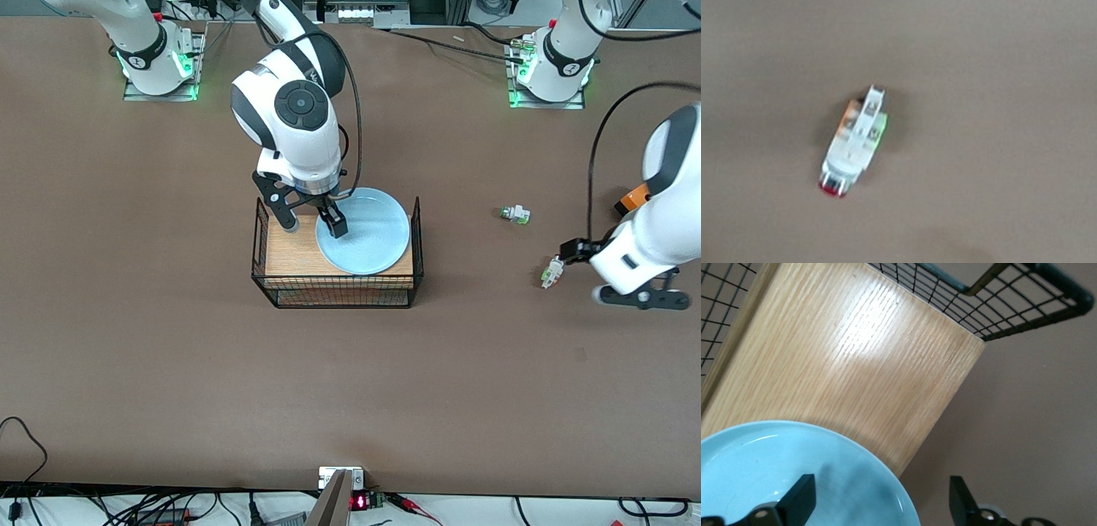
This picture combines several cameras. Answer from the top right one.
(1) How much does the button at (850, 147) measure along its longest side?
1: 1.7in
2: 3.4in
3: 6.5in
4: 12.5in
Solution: 2: 3.4in
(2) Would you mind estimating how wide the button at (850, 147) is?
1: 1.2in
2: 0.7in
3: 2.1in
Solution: 1: 1.2in
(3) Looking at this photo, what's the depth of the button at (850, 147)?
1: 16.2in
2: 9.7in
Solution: 1: 16.2in
